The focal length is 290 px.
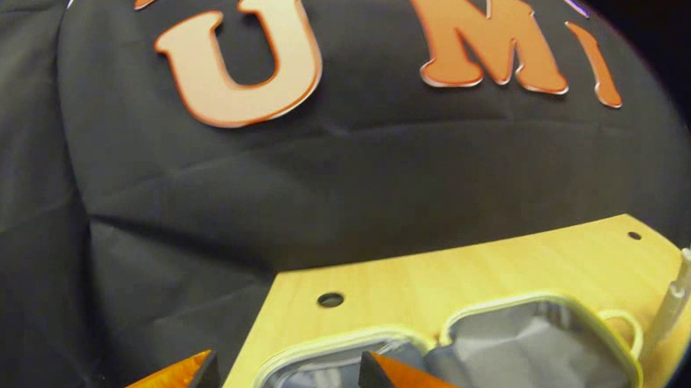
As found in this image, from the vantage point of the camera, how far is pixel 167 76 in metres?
0.476

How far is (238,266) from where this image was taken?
2.199 ft

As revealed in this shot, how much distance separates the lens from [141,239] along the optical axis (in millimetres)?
599

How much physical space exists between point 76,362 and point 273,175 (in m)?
0.751

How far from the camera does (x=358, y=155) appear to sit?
56.7cm

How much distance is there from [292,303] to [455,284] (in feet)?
1.194

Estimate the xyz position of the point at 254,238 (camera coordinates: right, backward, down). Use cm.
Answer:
(-21.5, -63.5, 11.9)

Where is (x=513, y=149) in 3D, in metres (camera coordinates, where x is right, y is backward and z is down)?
(0.397, -0.574, -0.137)

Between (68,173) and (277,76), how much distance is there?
0.621m

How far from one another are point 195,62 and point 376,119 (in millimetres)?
385

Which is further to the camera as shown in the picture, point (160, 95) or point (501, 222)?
point (501, 222)

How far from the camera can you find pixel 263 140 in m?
0.551

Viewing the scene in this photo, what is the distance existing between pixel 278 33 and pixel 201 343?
0.906 meters

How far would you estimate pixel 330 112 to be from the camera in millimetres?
532

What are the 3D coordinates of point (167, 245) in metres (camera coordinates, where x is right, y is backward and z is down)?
(-0.463, -0.623, 0.139)

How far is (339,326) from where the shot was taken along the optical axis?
1.516 ft

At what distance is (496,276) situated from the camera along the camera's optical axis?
0.549 m

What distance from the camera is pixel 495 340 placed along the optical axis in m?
0.335

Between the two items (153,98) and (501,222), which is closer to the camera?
(153,98)

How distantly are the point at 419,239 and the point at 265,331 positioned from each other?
413 millimetres
